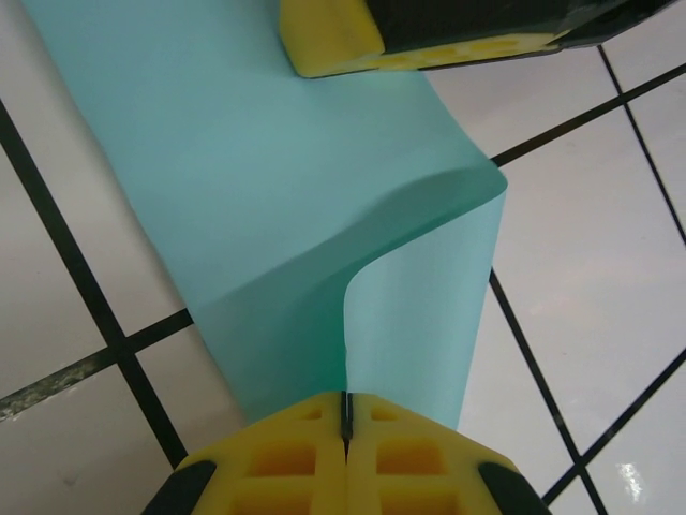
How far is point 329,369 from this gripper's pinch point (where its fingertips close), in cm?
1.6

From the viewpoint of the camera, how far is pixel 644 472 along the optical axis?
14.7cm

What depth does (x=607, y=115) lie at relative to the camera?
0.543 ft

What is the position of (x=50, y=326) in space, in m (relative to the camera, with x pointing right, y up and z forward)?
(-0.060, -0.014, 0.087)

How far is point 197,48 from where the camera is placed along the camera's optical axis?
0.106 metres

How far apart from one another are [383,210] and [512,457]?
8.4 cm

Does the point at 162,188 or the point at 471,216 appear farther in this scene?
the point at 471,216

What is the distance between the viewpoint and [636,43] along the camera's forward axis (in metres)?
0.179

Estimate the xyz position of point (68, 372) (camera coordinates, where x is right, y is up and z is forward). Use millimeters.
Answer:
(-57, -23, 87)

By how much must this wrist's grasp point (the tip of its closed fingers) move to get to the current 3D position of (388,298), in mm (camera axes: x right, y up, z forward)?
(11, 24, 20)

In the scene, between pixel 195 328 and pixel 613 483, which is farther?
pixel 613 483

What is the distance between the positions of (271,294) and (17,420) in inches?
2.23

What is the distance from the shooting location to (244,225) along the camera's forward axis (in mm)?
105

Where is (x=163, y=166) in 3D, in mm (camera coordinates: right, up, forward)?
(-42, 22, 100)

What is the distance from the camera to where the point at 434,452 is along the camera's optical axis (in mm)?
70

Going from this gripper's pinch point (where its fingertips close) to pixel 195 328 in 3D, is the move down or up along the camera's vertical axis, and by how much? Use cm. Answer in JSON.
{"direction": "up", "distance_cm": 1.8}

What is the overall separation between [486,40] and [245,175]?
6.2 cm

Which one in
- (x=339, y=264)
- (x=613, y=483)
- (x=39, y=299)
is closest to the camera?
(x=39, y=299)

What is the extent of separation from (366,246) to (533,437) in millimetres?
80

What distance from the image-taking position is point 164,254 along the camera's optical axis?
0.097 meters

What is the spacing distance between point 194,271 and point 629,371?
0.500 ft

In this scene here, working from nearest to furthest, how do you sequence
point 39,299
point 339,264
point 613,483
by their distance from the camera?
1. point 39,299
2. point 339,264
3. point 613,483

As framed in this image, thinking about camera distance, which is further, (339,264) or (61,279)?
(339,264)

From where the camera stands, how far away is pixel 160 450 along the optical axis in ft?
0.301

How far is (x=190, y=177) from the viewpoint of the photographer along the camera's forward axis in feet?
0.334

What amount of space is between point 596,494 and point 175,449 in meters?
0.133

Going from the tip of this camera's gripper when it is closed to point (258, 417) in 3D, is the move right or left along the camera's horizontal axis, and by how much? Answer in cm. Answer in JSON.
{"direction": "left", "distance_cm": 2.1}
